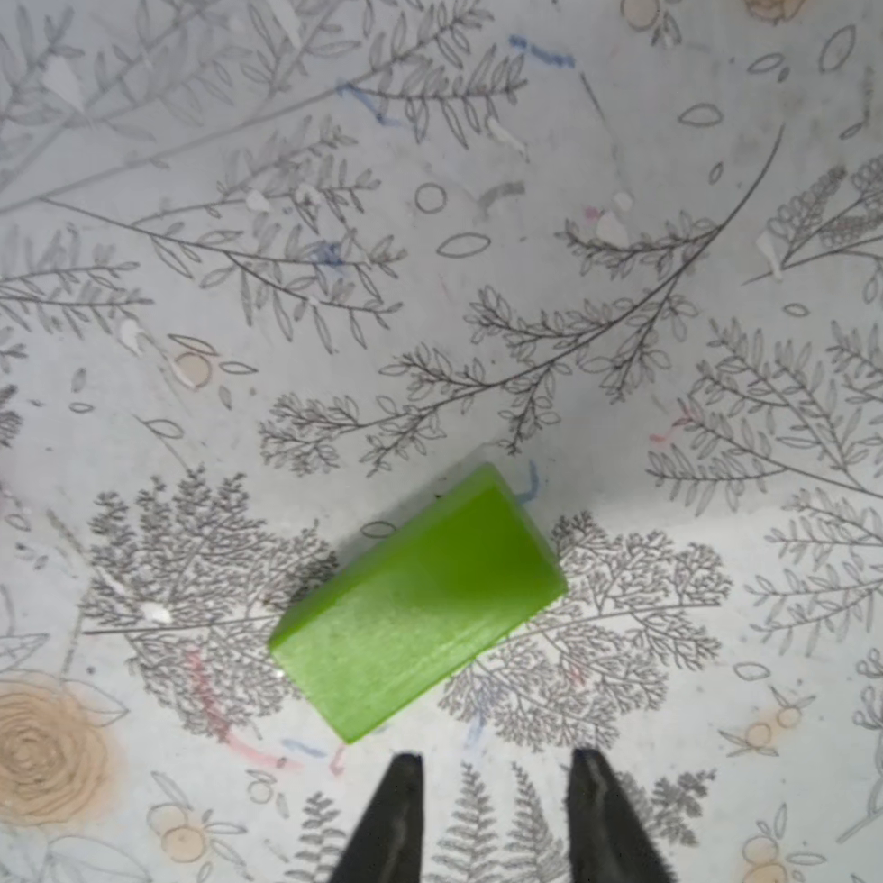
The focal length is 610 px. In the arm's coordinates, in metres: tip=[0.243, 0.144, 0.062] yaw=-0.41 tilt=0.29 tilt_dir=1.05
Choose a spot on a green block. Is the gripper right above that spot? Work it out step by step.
Green block: at (417, 599)
Spot straight below the gripper: (494, 654)
Error right in the image ≈ -0.017 m
Error up in the image ≈ 0.012 m
Image right, in the arm's axes = (cos(yaw), sin(yaw)) = (cos(-0.41), sin(-0.41)) = (0.917, -0.399)
Image up, in the arm's axes = (-sin(yaw), cos(yaw)) = (0.399, 0.917)
Move = error right · image right + error up · image up = -0.017 · (0.917, -0.399) + 0.012 · (0.399, 0.917) = (-0.011, 0.018) m
Goal = tip + move = (0.243, 0.144) + (-0.011, 0.018) = (0.232, 0.162) m
Length of the move = √((-0.011)² + 0.018²) = 0.021 m
Lined up (within 0.02 m)? 0.021 ≥ 0.02, so no
